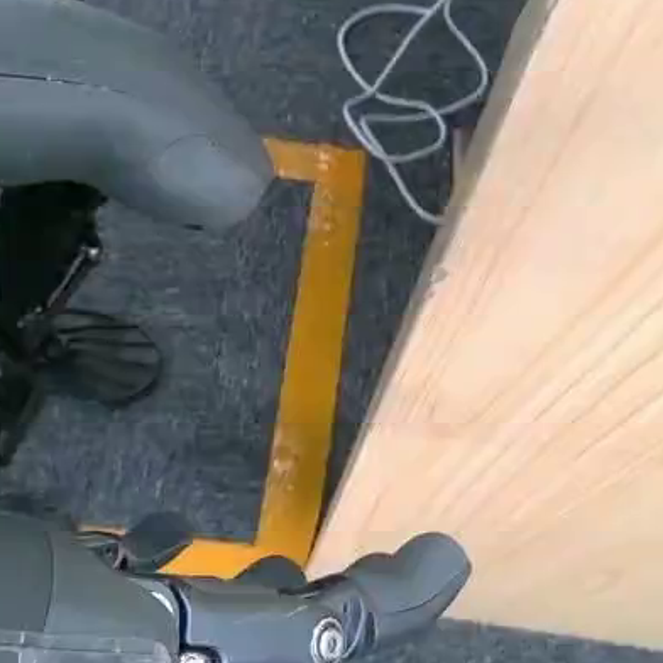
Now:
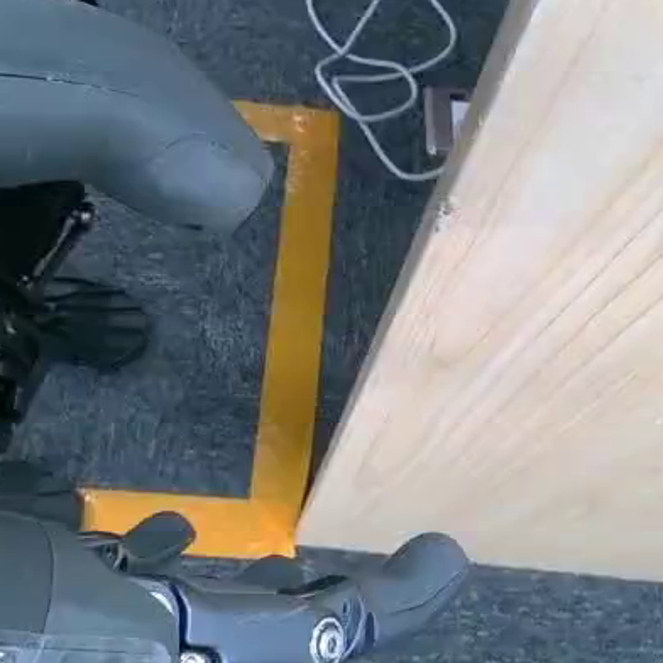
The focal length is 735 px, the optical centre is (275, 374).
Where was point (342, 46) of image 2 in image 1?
[371, 85]
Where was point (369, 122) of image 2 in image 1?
[396, 162]
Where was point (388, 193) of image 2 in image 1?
[412, 236]
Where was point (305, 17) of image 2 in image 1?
[335, 56]
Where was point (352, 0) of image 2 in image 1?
[384, 41]
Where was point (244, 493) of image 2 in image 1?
[250, 538]
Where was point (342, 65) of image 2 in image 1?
[370, 104]
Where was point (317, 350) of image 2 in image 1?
[332, 393]
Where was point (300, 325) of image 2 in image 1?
[316, 367]
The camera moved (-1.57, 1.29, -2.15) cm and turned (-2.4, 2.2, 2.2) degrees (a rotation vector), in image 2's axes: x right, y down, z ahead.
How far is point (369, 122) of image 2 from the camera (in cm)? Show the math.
Same point in image 1: (396, 162)
Lens distortion: small
With the camera's turn undone = (396, 162) rotated by (2.4, -2.2, -2.2) degrees = (360, 125)
Shift in x = 360 - 369 = -9 px, too small to triangulate
Depth: about 100.7 cm
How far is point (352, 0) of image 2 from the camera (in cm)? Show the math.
Same point in image 1: (384, 41)
Lens distortion: small
With the camera's turn undone = (384, 41) rotated by (2.4, -2.2, -2.2) degrees = (344, 1)
Shift in x = 344 - 352 = -8 px, too small to triangulate
Depth: about 110.4 cm
